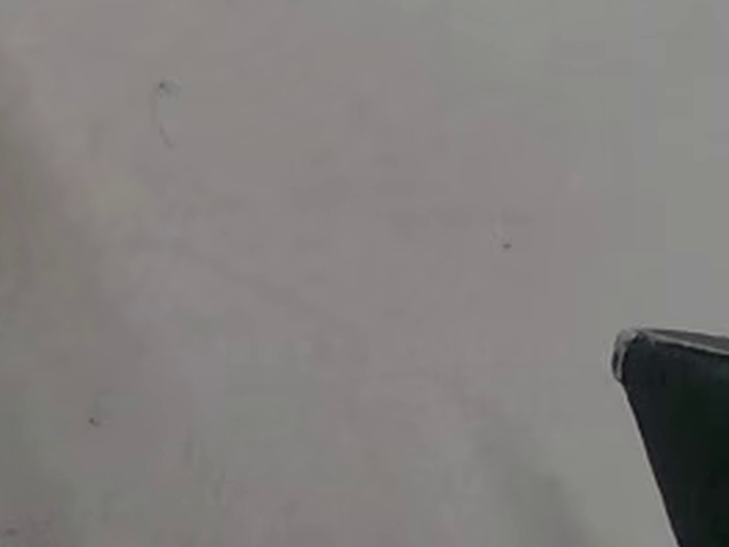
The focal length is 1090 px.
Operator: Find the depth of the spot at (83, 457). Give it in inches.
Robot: The spot at (83, 457) appears at a camera distance of 5.5in.
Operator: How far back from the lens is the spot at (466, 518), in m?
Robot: The spot at (466, 518) has a depth from the camera of 0.152m.
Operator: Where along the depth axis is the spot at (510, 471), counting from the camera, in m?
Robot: The range from the camera to the spot at (510, 471) is 0.158m.
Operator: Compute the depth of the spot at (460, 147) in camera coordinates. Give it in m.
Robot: In camera coordinates, the spot at (460, 147) has a depth of 0.189m.
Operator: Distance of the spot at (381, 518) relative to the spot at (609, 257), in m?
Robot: The real-world distance between the spot at (609, 257) and the spot at (381, 518) is approximately 0.065m.
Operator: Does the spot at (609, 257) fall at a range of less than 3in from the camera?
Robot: No
